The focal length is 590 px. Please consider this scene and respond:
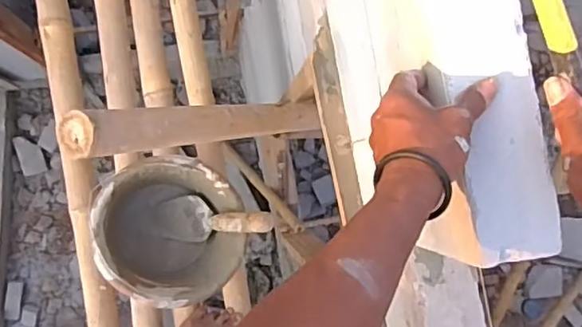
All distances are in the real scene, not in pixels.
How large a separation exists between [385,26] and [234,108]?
0.344 meters

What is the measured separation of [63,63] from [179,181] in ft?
1.204

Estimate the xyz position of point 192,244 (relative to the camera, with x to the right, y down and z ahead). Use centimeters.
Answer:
(-20.4, 16.8, 121.9)

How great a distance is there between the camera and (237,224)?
3.373 ft

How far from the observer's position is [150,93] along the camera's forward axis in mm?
1214

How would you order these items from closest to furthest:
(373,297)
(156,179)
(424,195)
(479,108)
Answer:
1. (373,297)
2. (424,195)
3. (479,108)
4. (156,179)

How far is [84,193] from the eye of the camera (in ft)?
3.822

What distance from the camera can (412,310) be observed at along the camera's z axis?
2.423 feet

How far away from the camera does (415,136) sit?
0.434 meters

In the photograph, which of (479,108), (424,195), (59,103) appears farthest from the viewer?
(59,103)

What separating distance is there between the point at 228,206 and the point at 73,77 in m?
0.429

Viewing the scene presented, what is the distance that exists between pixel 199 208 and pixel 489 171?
0.718 m

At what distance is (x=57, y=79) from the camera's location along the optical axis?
1178mm

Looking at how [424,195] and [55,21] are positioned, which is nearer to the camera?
[424,195]

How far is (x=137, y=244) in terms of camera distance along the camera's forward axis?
115.7 cm

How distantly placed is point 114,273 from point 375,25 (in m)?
0.610

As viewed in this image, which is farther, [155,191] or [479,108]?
[155,191]

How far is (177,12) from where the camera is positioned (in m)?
1.205

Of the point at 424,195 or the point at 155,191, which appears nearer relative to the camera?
the point at 424,195

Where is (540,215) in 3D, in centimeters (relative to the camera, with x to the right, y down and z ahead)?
(21.3, 4.4, 50.1)

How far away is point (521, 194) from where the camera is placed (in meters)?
0.498

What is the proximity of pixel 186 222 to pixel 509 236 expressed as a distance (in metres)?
0.756

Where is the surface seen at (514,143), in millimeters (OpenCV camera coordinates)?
(188, -16, 494)
